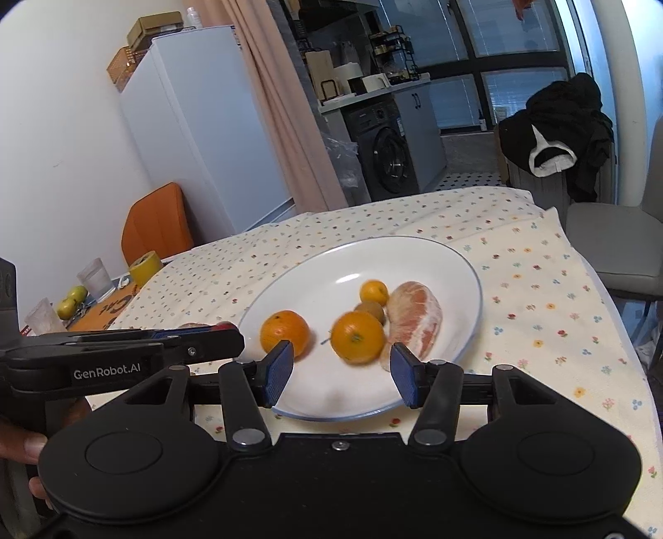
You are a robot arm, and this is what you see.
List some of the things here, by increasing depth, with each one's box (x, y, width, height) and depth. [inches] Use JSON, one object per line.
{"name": "orange fruit", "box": [330, 311, 55, 54], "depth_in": 8.7}
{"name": "white plate", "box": [239, 236, 243, 185], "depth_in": 8.9}
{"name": "peeled pomelo segment", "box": [380, 282, 62, 89], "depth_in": 9.0}
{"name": "orange fruit", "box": [259, 310, 52, 47], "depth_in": 9.7}
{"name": "orange fruit", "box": [354, 301, 32, 24], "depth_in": 10.0}
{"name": "orange fruit", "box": [359, 279, 30, 28], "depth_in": 10.6}
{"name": "yellow tape roll", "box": [129, 251, 34, 37], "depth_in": 22.7}
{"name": "clear plastic cup", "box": [77, 258, 38, 45], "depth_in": 24.6}
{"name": "black jacket", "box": [499, 73, 115, 129], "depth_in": 27.3}
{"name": "green apple", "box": [66, 285, 22, 19], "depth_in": 27.7}
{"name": "white cabinet", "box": [120, 26, 174, 217], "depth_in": 35.0}
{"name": "orange chair", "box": [121, 182, 73, 83], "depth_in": 45.2}
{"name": "black washing machine", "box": [344, 96, 76, 106], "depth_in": 70.1}
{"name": "white cabinet", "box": [393, 84, 54, 108], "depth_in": 84.4}

